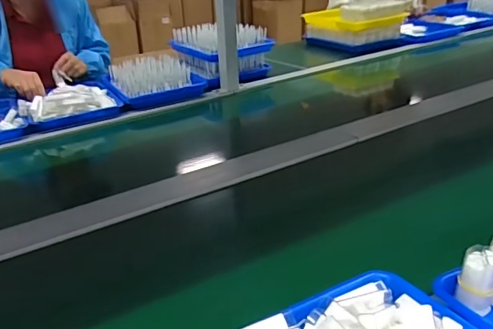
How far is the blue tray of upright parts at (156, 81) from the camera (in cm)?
132.7
